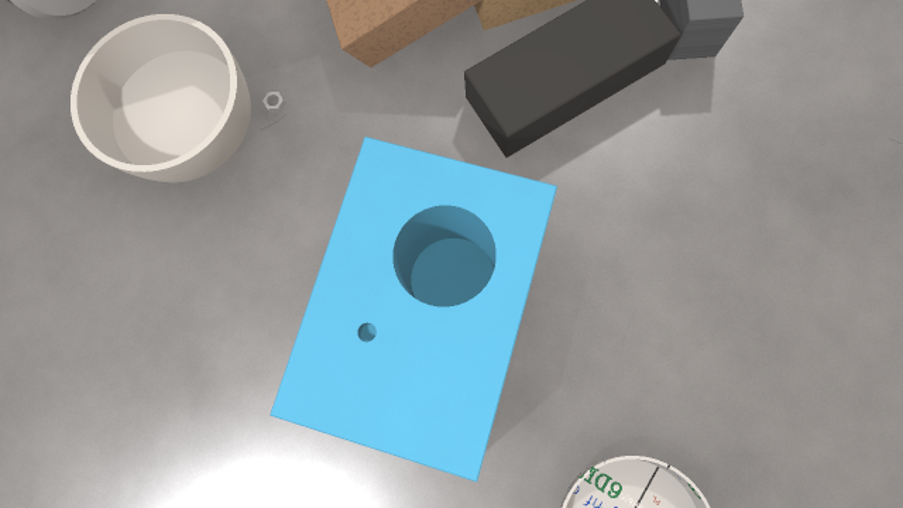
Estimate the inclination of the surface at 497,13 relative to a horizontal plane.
90 degrees.

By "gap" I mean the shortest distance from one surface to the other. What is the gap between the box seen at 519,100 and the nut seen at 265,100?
0.096 meters.

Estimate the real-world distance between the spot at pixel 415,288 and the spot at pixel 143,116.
0.177 meters.

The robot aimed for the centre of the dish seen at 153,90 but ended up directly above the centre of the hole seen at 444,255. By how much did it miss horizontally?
0.174 meters.

